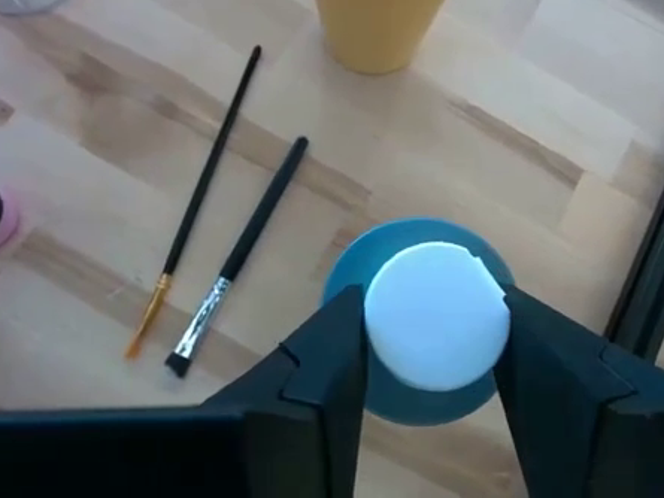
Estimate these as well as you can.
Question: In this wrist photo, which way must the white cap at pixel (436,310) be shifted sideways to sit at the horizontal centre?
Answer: left

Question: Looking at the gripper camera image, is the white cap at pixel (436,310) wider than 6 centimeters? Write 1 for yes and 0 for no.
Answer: 0

